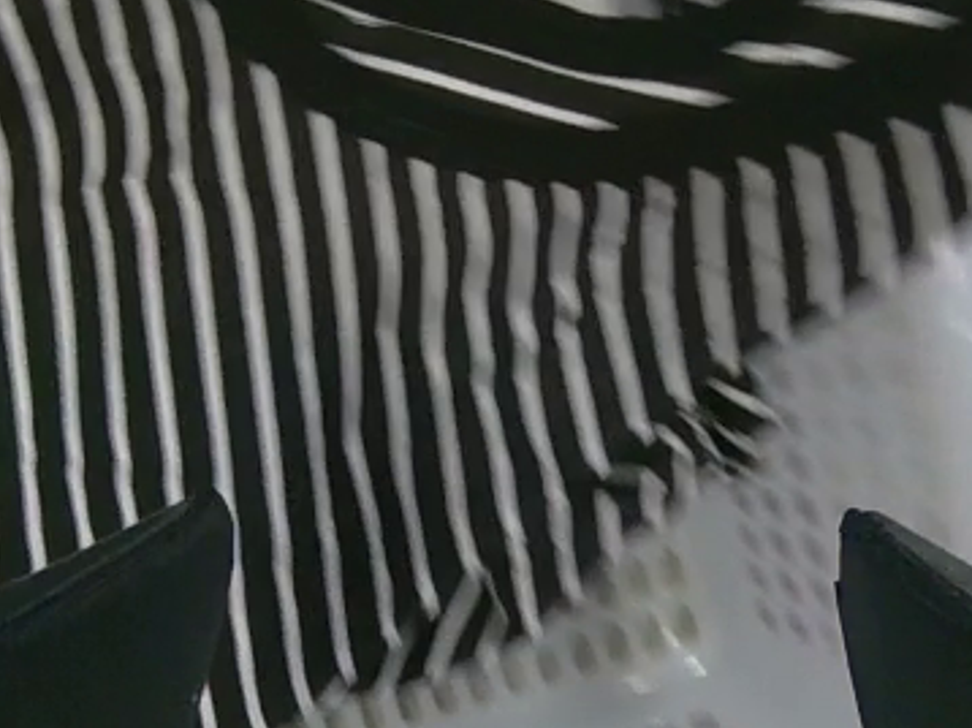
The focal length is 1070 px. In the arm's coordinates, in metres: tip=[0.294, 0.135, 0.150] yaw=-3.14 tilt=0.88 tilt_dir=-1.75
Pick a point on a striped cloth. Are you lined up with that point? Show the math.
Striped cloth: pixel (101, 226)
Spot straight below the gripper: (444, 461)
Gap right in the picture ≈ -0.075 m
Gap up in the picture ≈ 0.052 m
Picture right, in the arm's axes = (cos(yaw), sin(yaw)) = (cos(-3.14), sin(-3.14)) = (-1.000, -0.002)
Picture up, in the arm's axes = (-sin(yaw), cos(yaw)) = (0.002, -1.000)
Move = gap right × picture right + gap up × picture up = -0.075 × (-1.000, -0.002) + 0.052 × (0.002, -1.000) = (0.075, -0.052) m
Goal = tip + move = (0.294, 0.135) + (0.075, -0.052) = (0.369, 0.083) m
Distance to move = √(0.075² + (-0.052)²) = 0.091 m
Lined up (within 0.02 m)? 0.091 ≥ 0.02, so no
